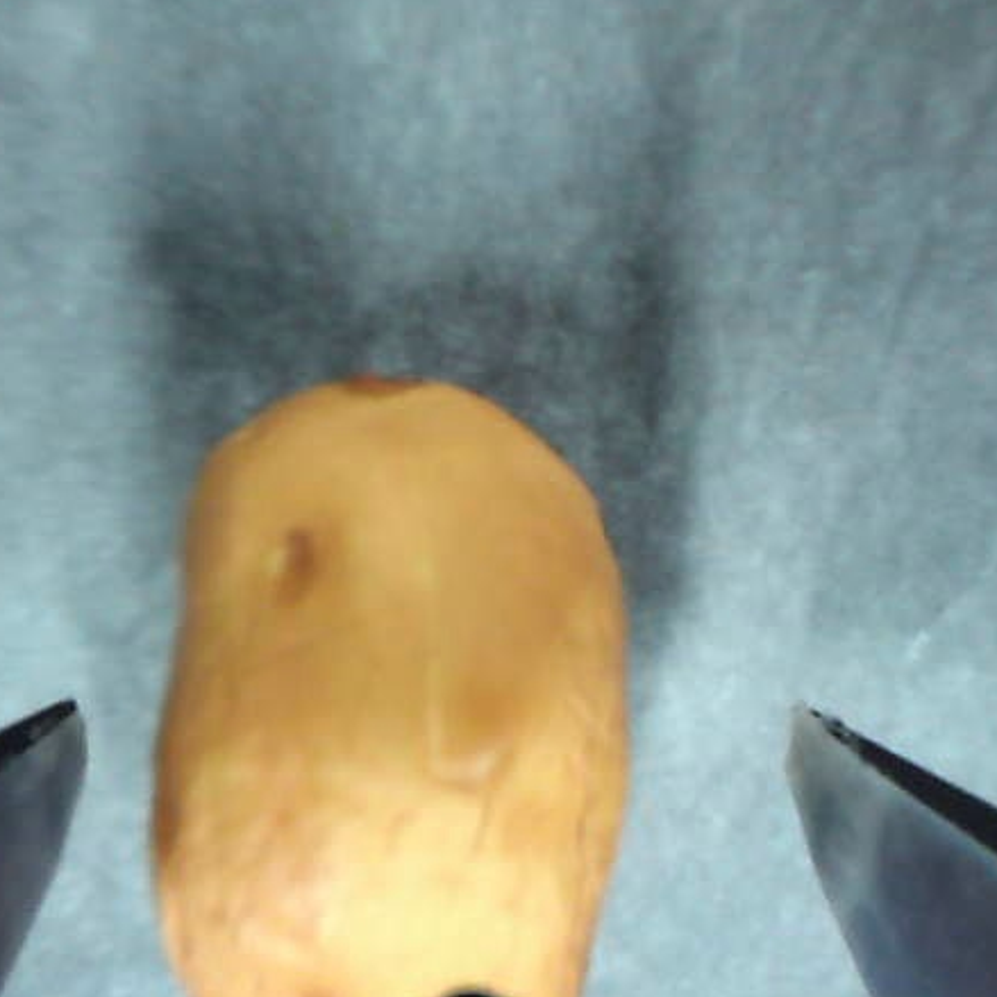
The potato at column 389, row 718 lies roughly 4 centimetres from the fingertips.
